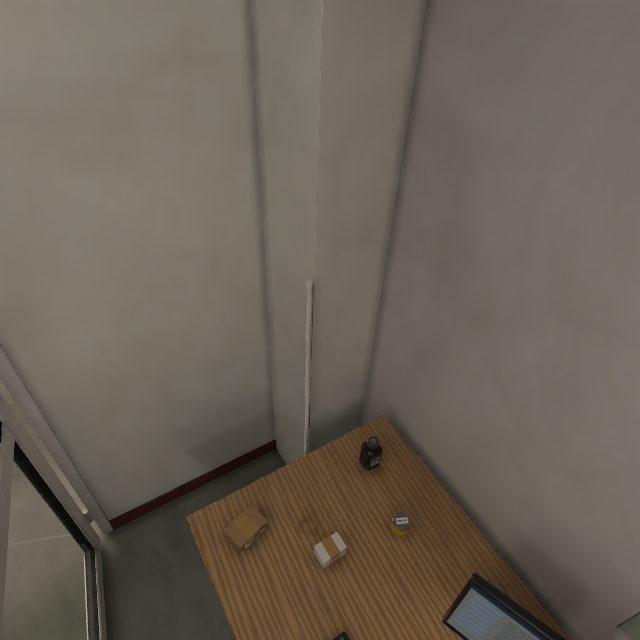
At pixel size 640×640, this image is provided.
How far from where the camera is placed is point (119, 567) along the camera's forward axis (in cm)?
221.7

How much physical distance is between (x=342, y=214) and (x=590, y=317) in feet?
2.25

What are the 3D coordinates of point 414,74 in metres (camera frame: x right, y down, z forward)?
(0.236, -0.614, 1.213)

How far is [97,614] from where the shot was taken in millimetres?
1989

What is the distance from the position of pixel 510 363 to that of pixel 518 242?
336mm

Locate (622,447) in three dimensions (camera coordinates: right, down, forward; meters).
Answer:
(0.664, 0.280, 1.066)

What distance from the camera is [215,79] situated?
4.300 feet

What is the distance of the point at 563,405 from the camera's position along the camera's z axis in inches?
46.06

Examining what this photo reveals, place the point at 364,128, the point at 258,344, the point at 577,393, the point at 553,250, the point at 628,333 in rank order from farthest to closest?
the point at 258,344
the point at 364,128
the point at 577,393
the point at 553,250
the point at 628,333

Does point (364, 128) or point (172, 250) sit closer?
point (364, 128)

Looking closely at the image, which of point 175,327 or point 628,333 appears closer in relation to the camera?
point 628,333

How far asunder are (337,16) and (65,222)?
0.88m

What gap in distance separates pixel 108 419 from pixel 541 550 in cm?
156.9

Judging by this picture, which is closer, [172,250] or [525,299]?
[525,299]

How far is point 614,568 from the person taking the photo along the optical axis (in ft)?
3.97

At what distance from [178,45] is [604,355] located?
123.5cm

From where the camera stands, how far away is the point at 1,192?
1205 mm

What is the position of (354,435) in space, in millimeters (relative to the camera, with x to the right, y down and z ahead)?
(135, 453, 1902)

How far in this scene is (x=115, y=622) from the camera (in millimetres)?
2059

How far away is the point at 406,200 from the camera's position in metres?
1.42

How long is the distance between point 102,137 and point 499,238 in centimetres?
103.2

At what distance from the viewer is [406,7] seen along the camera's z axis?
1090 mm

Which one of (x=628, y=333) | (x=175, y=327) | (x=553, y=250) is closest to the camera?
(x=628, y=333)
